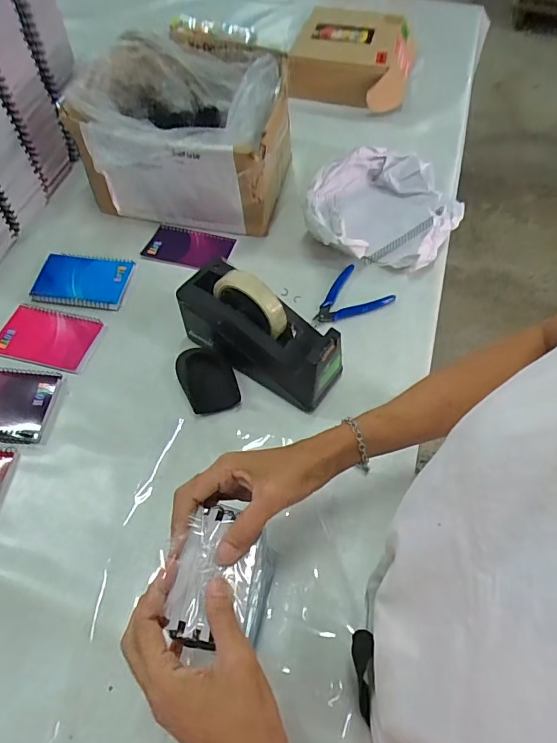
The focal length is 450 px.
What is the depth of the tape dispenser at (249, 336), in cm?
54.3
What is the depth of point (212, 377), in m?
0.544
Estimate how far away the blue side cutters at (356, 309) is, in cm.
63.8
